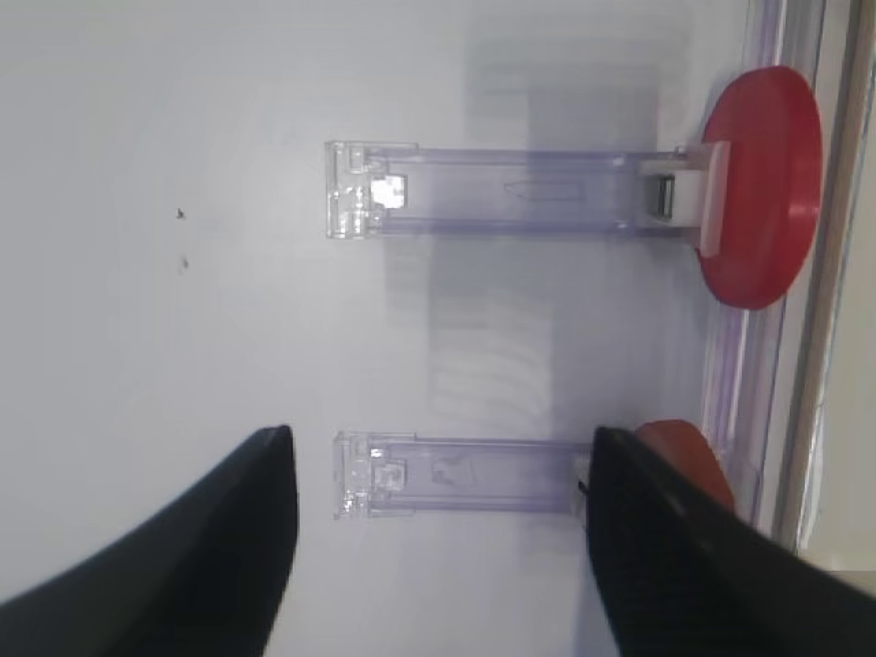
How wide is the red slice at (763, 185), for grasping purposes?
Approximately 3.4 centimetres.
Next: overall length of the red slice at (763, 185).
I'd put the red slice at (763, 185) at 7.6 centimetres.
